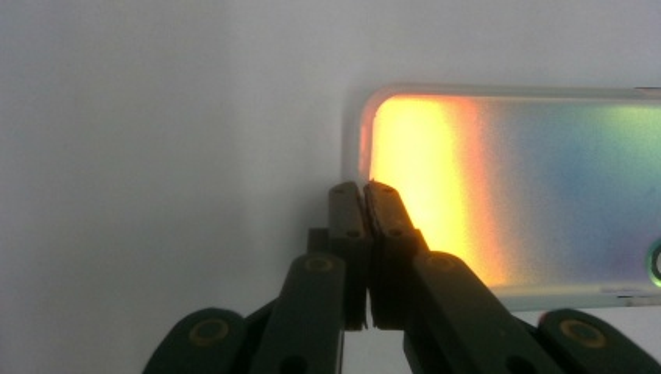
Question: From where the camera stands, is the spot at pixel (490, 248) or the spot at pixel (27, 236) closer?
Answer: Closer: the spot at pixel (27, 236)

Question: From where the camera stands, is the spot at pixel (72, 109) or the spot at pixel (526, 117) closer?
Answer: Closer: the spot at pixel (72, 109)

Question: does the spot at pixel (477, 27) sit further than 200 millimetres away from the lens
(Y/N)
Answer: N

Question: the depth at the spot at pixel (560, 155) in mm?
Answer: 133 millimetres.

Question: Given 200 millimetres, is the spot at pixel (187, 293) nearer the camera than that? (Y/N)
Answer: Y

